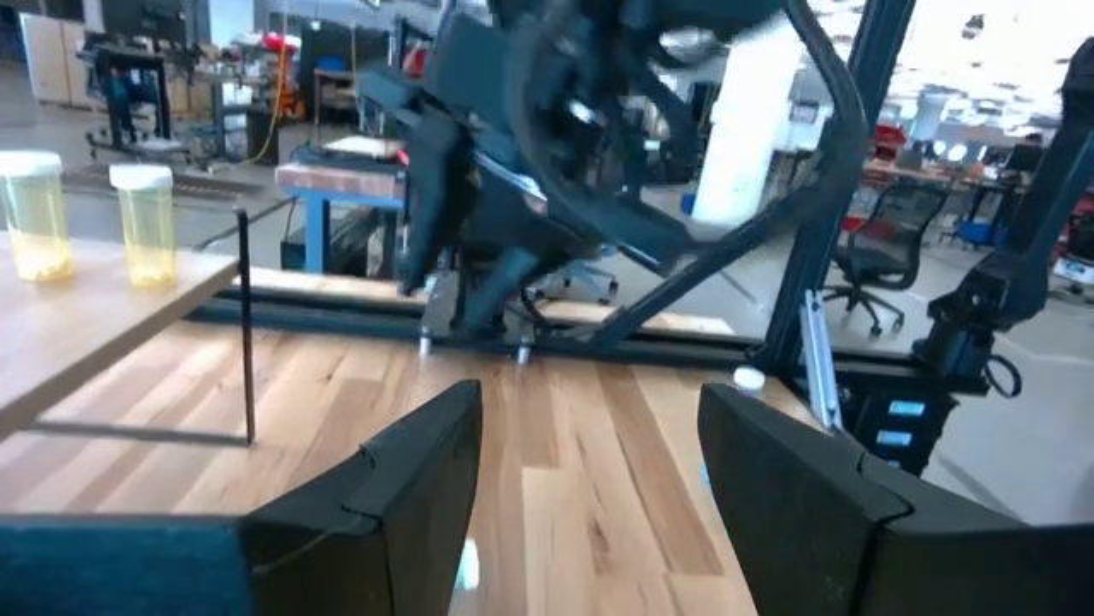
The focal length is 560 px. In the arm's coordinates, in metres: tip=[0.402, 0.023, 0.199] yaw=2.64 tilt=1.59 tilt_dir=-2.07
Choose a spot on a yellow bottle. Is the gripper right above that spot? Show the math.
Yellow bottle: at (31, 197)
Where the gripper would land: below the picture
Offset right in the picture ≈ -0.275 m
Offset up in the picture ≈ 0.183 m
Picture right, in the arm's axes = (cos(yaw), sin(yaw)) = (cos(2.64), sin(2.64)) = (-0.877, 0.481)
Picture up, in the arm's axes = (-sin(yaw), cos(yaw)) = (-0.481, -0.877)
Move = offset right · picture right + offset up · picture up = -0.275 · (-0.877, 0.481) + 0.183 · (-0.481, -0.877) = (0.153, -0.293) m
Goal = tip + move = (0.402, 0.023) + (0.153, -0.293) = (0.555, -0.270) m
Distance to move = √(0.153² + (-0.293)²) = 0.331 m
Lined up (within 0.02 m)? 0.331 ≥ 0.02, so no
